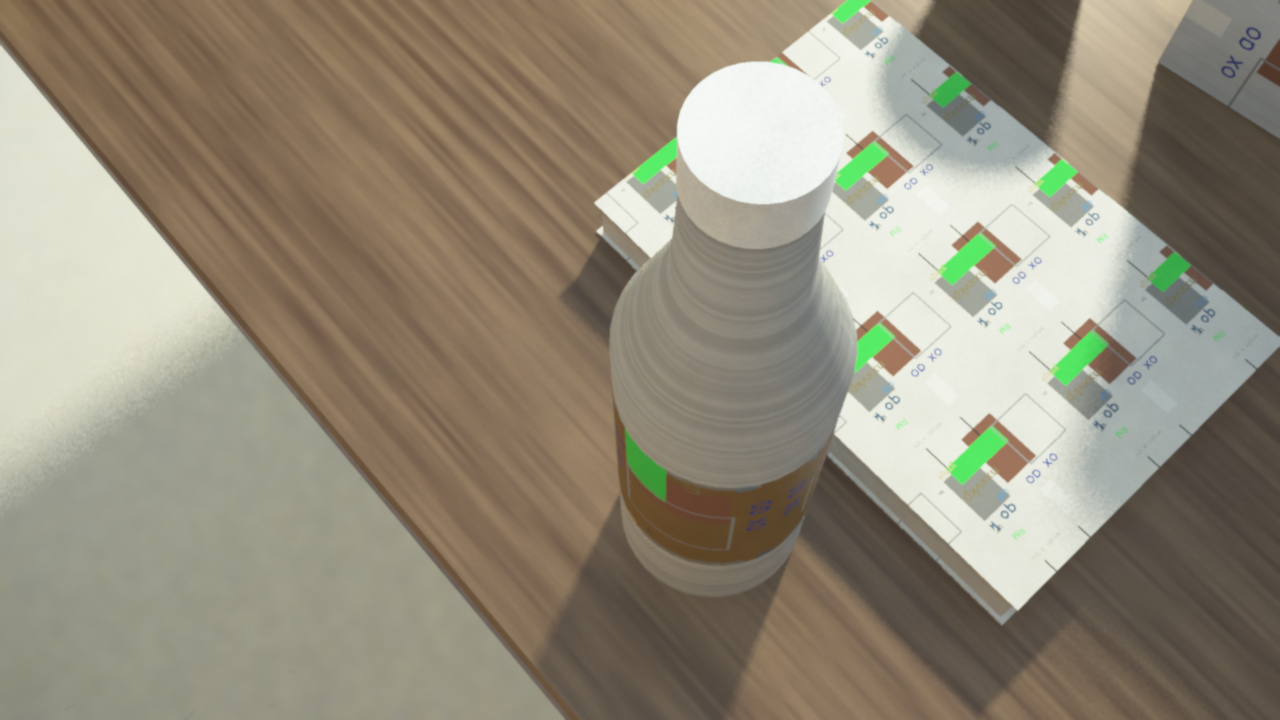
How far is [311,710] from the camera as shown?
1.08 meters

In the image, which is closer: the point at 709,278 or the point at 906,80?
the point at 709,278

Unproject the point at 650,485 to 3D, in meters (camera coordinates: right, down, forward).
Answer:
(0.003, 0.033, 0.368)

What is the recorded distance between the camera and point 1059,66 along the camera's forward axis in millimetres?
530

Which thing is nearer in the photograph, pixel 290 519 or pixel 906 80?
pixel 906 80

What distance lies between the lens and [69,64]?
1.755 feet

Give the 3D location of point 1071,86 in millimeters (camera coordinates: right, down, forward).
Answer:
(164, -104, 527)

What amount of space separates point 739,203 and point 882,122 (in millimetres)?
266

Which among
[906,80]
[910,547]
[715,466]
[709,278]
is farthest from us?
[906,80]

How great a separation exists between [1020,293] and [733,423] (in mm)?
191

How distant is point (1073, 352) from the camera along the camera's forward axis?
460 millimetres

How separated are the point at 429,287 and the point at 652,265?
0.644 ft

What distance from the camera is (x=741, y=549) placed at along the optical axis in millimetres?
400

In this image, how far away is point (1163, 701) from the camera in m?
0.44

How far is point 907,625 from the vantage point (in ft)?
1.47

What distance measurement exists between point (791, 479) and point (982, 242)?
0.16 metres

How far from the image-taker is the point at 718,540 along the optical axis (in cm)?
38.9
